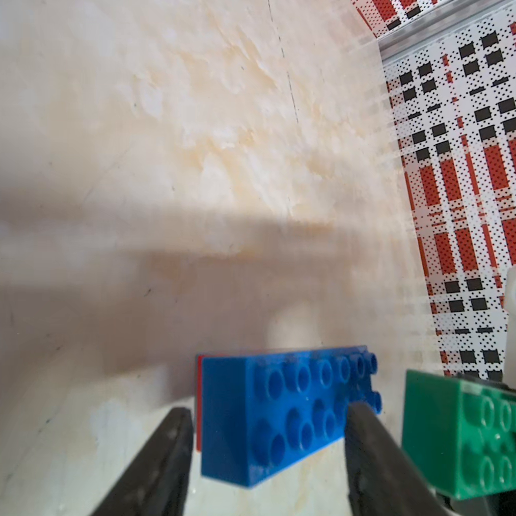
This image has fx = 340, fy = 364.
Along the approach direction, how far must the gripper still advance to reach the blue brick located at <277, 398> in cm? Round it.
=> I'd say 1 cm.
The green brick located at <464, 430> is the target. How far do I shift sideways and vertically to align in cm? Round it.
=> 6 cm right and 2 cm down should do it.
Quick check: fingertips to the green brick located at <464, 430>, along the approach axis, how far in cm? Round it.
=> Estimated 1 cm.
